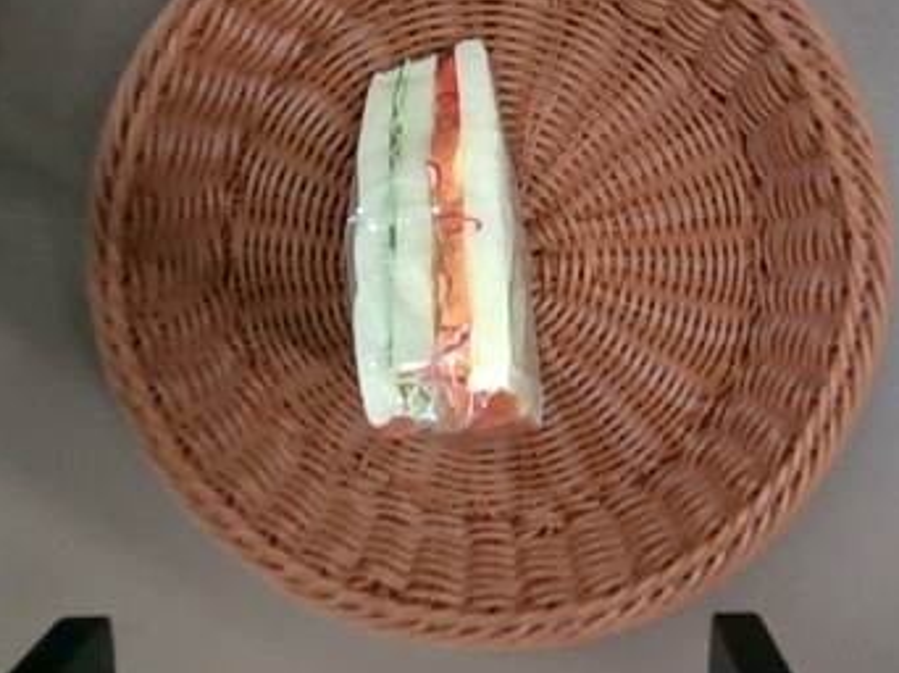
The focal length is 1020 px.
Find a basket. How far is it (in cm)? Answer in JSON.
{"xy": [695, 256], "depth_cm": 40.4}
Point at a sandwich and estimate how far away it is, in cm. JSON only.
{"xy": [445, 243], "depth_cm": 32.9}
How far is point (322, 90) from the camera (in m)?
0.405
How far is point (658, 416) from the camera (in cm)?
41.9
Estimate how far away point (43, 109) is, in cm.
42.5
